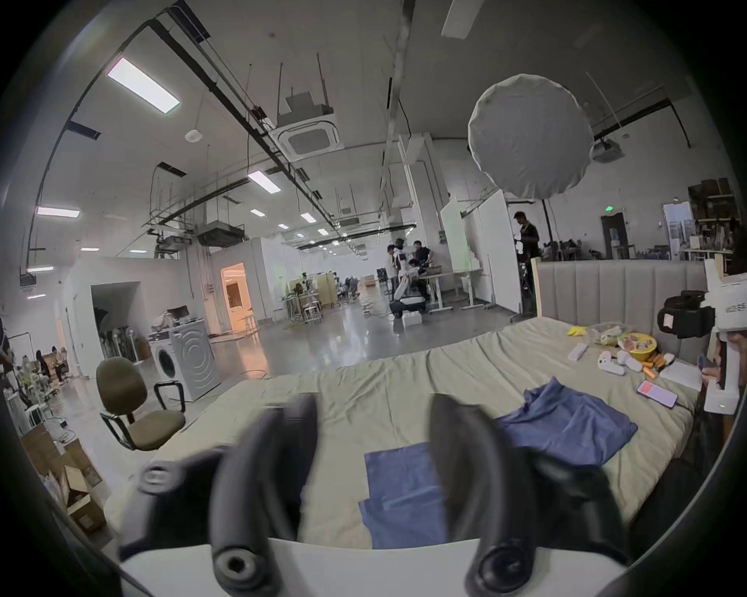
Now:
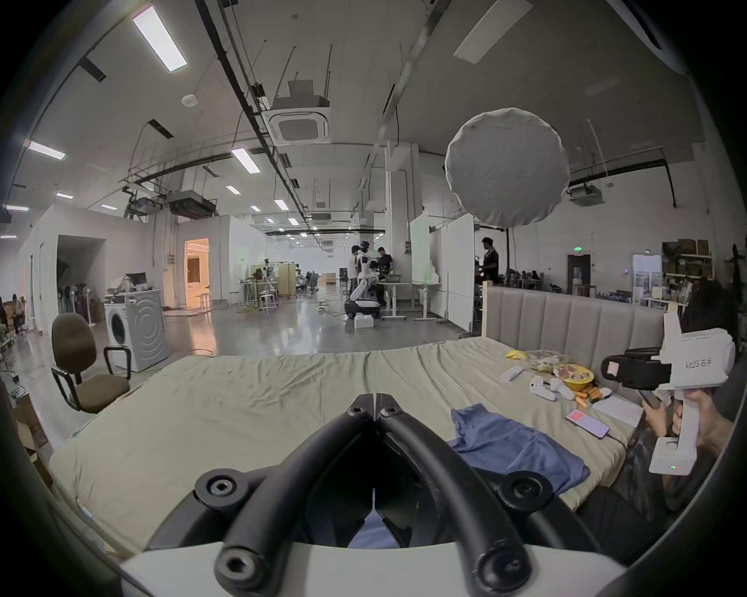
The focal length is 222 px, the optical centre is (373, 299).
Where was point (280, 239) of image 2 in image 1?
[313, 251]
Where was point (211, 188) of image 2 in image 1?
[235, 215]
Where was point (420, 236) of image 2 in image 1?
[452, 224]
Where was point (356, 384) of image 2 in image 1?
[423, 387]
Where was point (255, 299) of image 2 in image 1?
[300, 313]
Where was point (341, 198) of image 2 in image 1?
[365, 200]
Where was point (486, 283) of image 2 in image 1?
[534, 261]
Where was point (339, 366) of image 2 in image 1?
[401, 370]
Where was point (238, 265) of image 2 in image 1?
[277, 283]
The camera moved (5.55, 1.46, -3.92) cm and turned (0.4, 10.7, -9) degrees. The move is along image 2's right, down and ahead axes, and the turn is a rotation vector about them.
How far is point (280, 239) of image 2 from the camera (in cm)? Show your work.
Match in image 1: (313, 251)
Lens distortion: too large to triangulate
Estimated depth ≈ 712.5 cm
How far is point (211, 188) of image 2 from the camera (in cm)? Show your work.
Match in image 1: (235, 215)
Lens distortion: too large to triangulate
Estimated depth ≈ 547.6 cm
